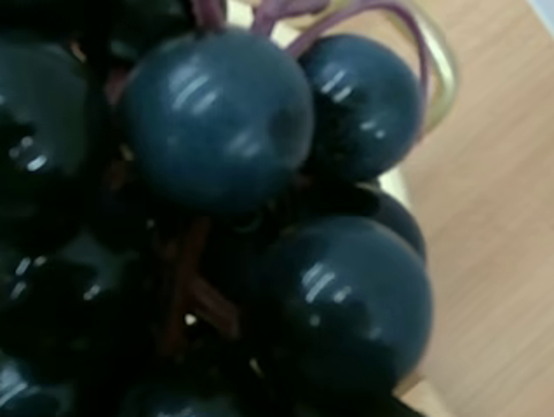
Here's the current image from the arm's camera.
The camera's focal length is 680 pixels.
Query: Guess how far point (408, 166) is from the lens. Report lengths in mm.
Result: 301
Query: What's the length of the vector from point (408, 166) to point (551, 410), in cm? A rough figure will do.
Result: 12
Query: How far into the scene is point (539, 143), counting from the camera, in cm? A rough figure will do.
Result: 31
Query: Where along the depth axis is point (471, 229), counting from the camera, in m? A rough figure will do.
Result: 0.31
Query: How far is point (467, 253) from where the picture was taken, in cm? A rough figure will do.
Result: 31
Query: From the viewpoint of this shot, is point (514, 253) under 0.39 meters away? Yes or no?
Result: yes
